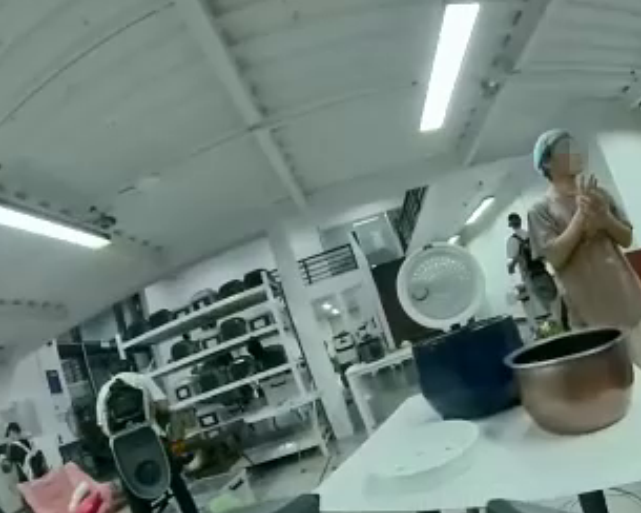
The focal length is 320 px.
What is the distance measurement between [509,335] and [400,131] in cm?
304.6

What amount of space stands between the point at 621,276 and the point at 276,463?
3.512 meters

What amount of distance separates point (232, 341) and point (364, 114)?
2.542 m

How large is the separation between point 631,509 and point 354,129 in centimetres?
341.2

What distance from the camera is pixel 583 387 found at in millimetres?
333

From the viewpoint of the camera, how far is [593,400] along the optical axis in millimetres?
323

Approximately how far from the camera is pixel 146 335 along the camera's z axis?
3.560m

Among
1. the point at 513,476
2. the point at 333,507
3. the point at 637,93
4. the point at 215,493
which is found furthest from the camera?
the point at 637,93

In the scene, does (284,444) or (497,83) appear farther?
(284,444)

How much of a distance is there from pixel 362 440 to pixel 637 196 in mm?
4069

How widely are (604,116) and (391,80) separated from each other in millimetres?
2565

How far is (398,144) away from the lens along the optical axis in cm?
348.3

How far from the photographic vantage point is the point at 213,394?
3258 mm

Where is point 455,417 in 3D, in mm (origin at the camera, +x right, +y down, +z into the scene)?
(302, 364, 619)

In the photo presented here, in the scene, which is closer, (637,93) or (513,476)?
(513,476)

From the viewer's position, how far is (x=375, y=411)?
11.253ft

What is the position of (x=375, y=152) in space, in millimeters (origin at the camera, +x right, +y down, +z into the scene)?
(563, -1157, 3555)

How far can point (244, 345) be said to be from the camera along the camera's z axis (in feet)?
11.349

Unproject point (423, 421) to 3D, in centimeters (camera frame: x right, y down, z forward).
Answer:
(25.9, 42.7, 72.1)

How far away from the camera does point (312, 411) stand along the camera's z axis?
3.008m

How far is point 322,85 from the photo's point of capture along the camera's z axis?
2.463 m

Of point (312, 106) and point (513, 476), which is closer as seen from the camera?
point (513, 476)

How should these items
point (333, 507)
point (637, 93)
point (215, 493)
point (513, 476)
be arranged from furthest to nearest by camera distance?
1. point (637, 93)
2. point (215, 493)
3. point (333, 507)
4. point (513, 476)
